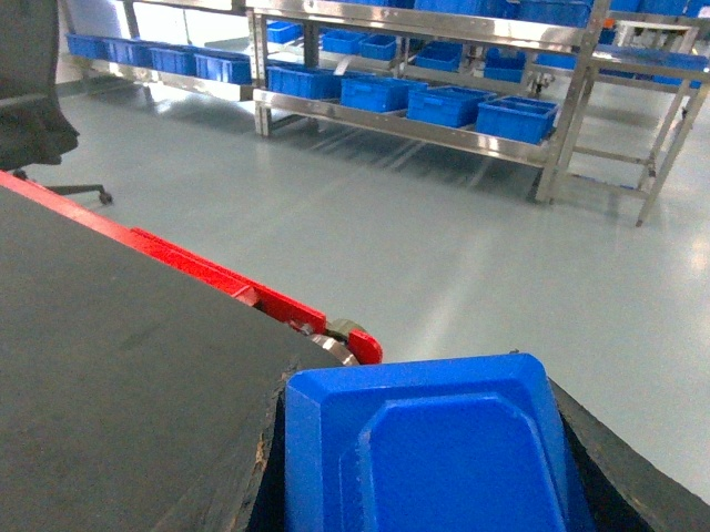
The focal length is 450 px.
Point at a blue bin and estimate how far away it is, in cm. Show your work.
Pixel: (514, 116)
Edges: (479, 111), (551, 125)
Apparent size = √((551 − 479)² + (125 − 111)²) = 73 px
Physical size ≈ 39.5 cm
Depth = focal length × physical size ÷ apparent size = 450 × 39.5 ÷ 73 = 243.5 cm
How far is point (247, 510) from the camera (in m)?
0.062
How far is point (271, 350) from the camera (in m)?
0.444
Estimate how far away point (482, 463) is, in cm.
6.5
